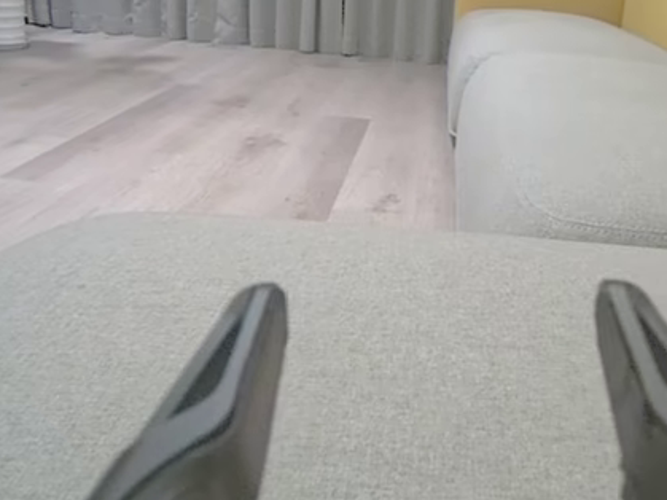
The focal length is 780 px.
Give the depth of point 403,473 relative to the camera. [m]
Estimated at 0.286 metres.
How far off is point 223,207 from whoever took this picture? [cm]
It's about 169.6 centimetres away.
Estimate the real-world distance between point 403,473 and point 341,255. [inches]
They're about 8.5 inches apart.
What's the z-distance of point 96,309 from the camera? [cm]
I'd say 41.4 centimetres.
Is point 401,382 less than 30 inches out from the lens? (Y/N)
Y
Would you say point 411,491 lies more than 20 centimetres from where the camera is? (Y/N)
Y
